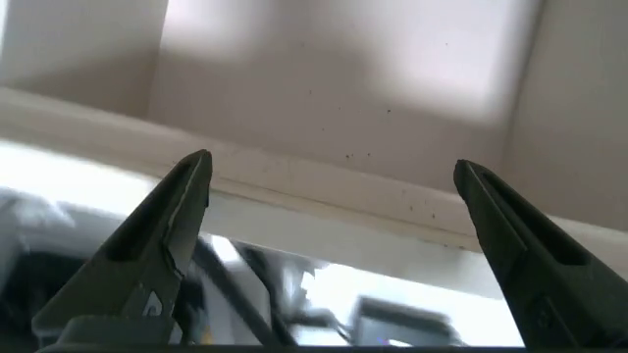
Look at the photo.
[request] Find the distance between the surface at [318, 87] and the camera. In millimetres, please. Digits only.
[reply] 283
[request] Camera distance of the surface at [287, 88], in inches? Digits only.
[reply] 11.2
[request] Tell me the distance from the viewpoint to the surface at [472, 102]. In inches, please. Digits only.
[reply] 11.0
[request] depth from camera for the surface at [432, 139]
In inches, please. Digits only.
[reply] 11.2
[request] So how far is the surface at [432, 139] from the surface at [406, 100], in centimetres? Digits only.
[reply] 4.2
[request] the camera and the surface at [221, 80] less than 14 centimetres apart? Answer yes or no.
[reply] No.
